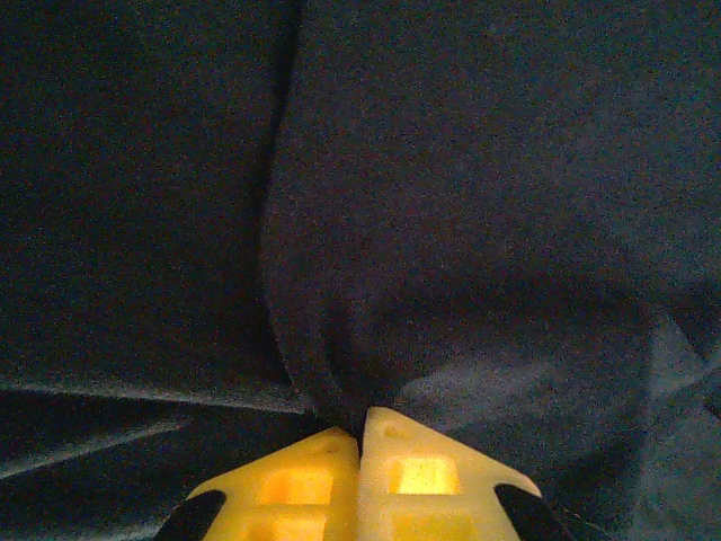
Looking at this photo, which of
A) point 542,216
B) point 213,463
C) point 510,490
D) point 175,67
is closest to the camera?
point 510,490

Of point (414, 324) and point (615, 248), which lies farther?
point (615, 248)

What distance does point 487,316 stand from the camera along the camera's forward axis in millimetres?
131

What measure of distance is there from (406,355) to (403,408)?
14mm

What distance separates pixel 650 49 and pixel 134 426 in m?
0.175

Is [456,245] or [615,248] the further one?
[615,248]

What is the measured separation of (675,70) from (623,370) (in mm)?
94

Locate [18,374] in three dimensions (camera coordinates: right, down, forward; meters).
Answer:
(-0.065, 0.020, 0.085)

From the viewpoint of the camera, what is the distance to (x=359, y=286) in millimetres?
112

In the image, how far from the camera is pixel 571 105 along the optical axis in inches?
5.19

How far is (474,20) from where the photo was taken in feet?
0.352

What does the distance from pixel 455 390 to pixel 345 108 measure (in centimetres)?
8.0

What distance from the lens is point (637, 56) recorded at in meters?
0.130

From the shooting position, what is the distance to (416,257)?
11.7 centimetres

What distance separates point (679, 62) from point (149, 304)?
16.5 centimetres

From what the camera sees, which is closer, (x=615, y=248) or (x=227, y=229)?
(x=227, y=229)

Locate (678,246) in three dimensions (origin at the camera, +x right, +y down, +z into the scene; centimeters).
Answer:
(11.8, -0.9, 15.9)

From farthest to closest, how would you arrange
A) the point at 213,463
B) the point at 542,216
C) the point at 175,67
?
1. the point at 542,216
2. the point at 213,463
3. the point at 175,67

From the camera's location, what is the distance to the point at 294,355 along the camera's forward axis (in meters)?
0.110

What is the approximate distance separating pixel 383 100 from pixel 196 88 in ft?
0.139

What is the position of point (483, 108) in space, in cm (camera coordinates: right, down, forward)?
(3.5, -4.4, 11.9)

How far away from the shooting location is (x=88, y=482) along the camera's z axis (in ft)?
0.335

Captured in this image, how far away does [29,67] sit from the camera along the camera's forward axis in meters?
0.081
